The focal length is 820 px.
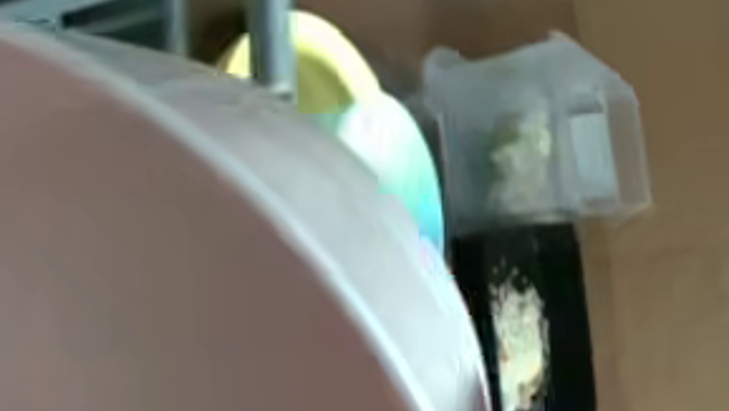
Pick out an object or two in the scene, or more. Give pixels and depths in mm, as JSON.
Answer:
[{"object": "pink bowl", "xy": [34, 266], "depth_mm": 117}]

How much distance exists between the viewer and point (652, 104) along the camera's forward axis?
3.485ft

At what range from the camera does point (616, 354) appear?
109.2cm

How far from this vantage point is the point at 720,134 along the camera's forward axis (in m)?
1.02

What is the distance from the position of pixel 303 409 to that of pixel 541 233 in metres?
0.70

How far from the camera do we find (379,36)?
1.799ft

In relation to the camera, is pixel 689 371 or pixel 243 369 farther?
pixel 689 371

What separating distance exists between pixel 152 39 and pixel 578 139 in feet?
2.15

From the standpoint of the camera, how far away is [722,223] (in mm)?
1027

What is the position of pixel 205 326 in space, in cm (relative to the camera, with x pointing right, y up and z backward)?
(-2.1, -1.6, -11.6)

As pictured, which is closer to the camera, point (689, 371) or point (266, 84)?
point (266, 84)

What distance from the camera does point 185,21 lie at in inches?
10.65

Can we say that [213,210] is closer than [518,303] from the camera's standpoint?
Yes

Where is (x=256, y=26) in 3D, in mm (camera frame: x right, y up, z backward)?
(-32, 55, -253)

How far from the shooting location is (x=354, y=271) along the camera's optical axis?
0.07m

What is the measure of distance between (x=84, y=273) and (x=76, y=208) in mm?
11

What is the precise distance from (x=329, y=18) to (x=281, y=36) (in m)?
0.24

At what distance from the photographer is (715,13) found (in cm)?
101.7
